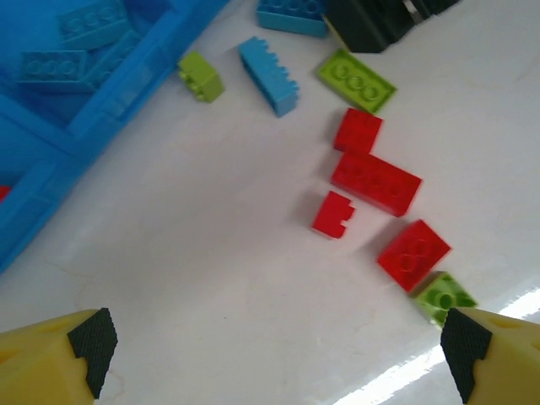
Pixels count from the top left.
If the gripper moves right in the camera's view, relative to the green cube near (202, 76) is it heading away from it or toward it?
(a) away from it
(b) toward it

(a) away from it

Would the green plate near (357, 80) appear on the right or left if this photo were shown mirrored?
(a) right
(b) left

(b) left

